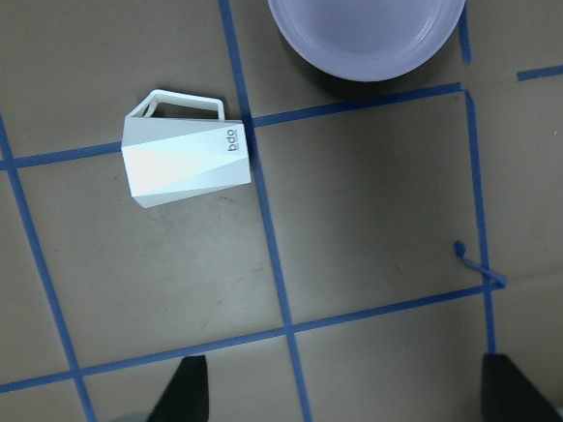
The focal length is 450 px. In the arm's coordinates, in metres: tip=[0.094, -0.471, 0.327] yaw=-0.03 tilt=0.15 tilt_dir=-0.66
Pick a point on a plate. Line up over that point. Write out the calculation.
Plate: at (364, 22)
Where the gripper would land: (285, 193)
Gap right in the picture ~ 0.083 m
Gap up in the picture ~ 0.176 m
Picture right, in the arm's axes = (cos(yaw), sin(yaw)) = (cos(-0.03), sin(-0.03)) = (1.000, -0.030)
Picture up, in the arm's axes = (-sin(yaw), cos(yaw)) = (0.030, 1.000)
Move = gap right * picture right + gap up * picture up = 0.083 * (1.000, -0.030) + 0.176 * (0.030, 1.000) = (0.088, 0.174) m
Target = tip + move = (0.094, -0.471) + (0.088, 0.174) = (0.182, -0.297) m
Length of the move = sqrt(0.088**2 + 0.174**2) = 0.195 m
Lined up before moving (within 0.02 m)? 0.195 >= 0.02, so no
